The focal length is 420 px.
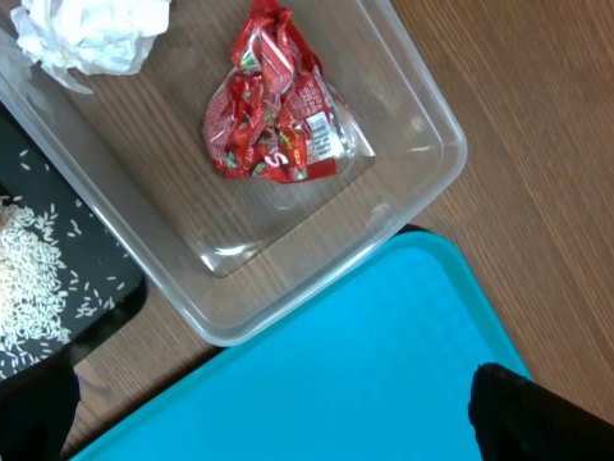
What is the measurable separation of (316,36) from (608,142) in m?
0.28

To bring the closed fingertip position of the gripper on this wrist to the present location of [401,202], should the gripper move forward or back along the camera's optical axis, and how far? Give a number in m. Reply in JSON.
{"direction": "forward", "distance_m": 0.152}

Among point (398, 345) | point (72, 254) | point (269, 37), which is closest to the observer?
point (269, 37)

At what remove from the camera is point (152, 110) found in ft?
0.95

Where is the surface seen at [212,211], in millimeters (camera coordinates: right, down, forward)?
(-71, -14, 309)

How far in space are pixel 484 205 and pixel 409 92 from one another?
0.16 meters

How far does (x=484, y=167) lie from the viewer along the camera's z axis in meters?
0.36

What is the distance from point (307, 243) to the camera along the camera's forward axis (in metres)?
0.33

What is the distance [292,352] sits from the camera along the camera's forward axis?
335 millimetres

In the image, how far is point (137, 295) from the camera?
11.71 inches

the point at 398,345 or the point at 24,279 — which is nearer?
the point at 24,279

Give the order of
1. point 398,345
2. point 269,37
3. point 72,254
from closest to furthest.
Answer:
1. point 269,37
2. point 72,254
3. point 398,345

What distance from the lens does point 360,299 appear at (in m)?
0.34

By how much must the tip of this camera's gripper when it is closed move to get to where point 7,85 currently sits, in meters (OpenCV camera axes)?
(-0.130, -0.101, 0.086)

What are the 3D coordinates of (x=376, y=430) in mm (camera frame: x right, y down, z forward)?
(60, 174, 364)

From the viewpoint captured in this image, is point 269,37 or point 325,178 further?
point 325,178

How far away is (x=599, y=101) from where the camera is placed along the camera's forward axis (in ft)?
1.24

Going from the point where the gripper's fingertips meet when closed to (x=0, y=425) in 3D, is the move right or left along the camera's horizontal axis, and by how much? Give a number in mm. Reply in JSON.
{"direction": "left", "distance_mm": 43}

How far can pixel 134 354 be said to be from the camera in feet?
1.01

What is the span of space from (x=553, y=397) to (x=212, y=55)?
0.29m

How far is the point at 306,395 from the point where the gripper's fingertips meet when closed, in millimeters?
268

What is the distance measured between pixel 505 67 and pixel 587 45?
7.9cm

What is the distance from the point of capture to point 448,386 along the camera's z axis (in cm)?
37.6

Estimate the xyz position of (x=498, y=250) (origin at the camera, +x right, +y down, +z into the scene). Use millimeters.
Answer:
(165, 17, 373)

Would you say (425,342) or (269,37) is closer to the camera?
(269,37)

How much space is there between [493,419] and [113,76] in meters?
0.30

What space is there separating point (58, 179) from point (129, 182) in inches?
1.92
